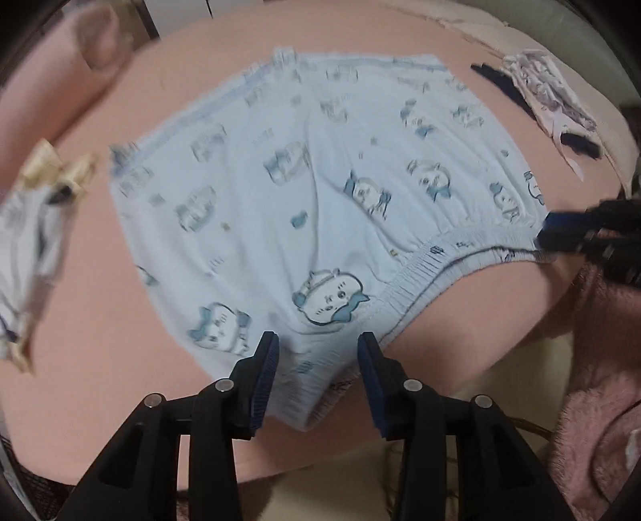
1. is the light-blue shorts located at (321, 180) nearer to camera compared to pixel (363, 63)
Write 'none' for anything that's not in the picture.
yep
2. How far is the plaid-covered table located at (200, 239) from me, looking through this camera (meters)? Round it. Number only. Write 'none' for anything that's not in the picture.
none
3. Tell me how far into the scene pixel (209, 104) sits, measured from the camera. In meters, please. Round it. Number only.
0.19
4. camera to pixel (133, 358) distance pls
In meters, please. Round it. Number only.
0.12
